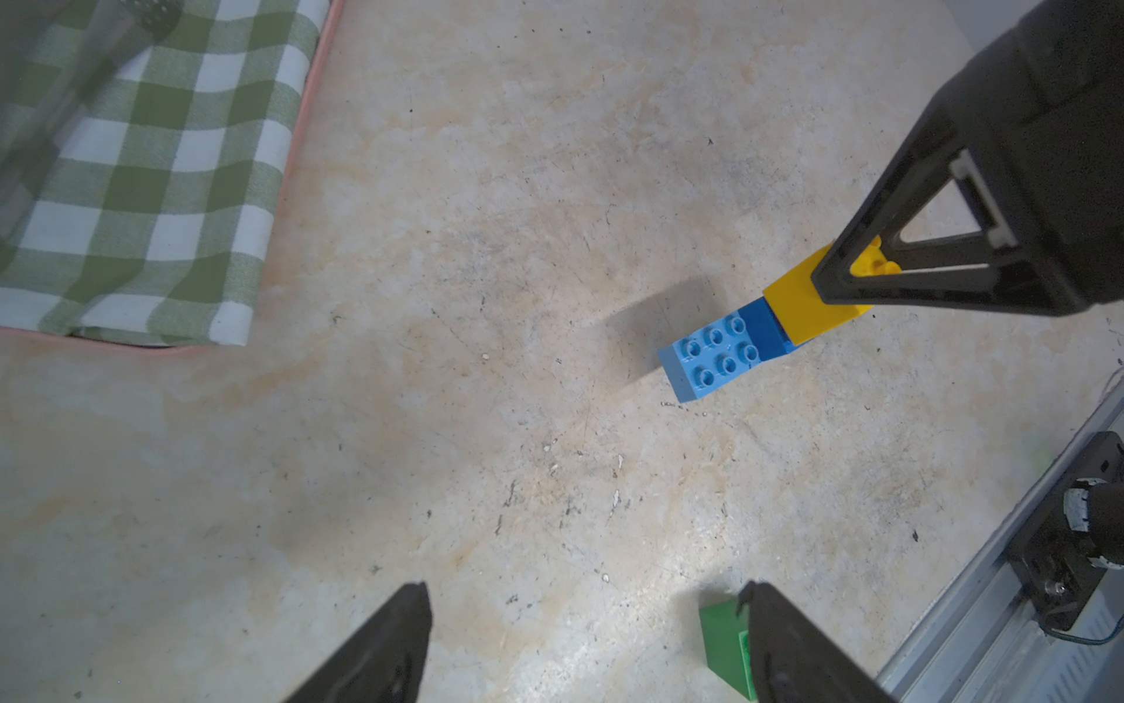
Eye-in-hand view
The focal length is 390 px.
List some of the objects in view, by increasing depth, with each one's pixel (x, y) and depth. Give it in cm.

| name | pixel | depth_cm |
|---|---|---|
| green checkered cloth | [150, 224] | 19.3 |
| blue toy brick | [700, 363] | 20.9 |
| blue toy brick | [767, 334] | 21.1 |
| green toy brick | [725, 633] | 21.9 |
| pink tray | [312, 79] | 22.7 |

